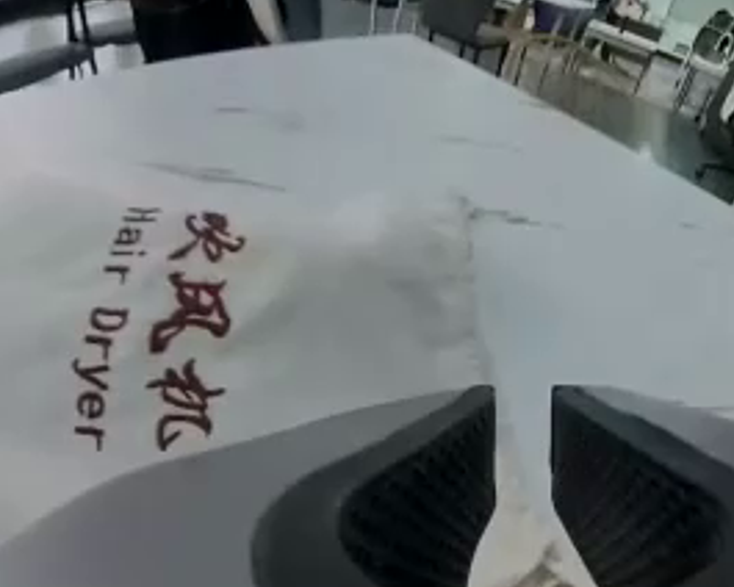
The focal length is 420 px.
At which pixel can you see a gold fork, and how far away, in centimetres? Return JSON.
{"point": null, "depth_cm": null}
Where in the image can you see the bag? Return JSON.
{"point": [189, 281]}
